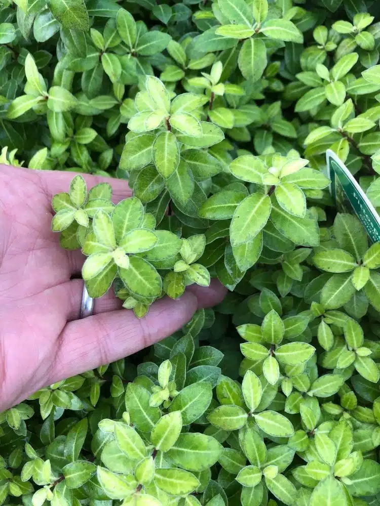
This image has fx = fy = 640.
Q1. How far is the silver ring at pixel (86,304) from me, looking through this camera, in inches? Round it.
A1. 13 inches

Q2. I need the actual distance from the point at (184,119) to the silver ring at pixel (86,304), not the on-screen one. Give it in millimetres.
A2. 112 millimetres

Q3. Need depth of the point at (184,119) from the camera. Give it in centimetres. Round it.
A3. 26 centimetres

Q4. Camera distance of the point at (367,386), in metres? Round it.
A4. 0.30 metres

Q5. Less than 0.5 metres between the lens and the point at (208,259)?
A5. yes

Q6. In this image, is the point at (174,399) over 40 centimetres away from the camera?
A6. no

